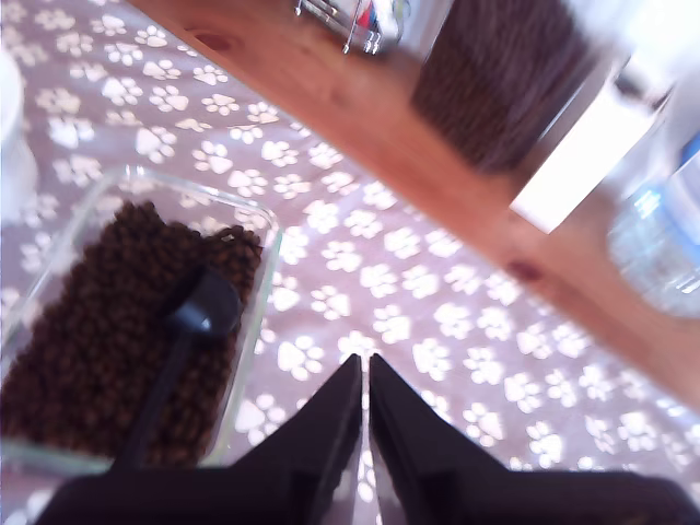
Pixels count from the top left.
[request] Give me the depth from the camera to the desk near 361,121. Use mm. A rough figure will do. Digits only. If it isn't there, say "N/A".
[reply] 536
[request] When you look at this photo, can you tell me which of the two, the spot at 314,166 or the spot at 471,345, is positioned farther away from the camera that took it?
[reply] spot at 314,166
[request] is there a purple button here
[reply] no
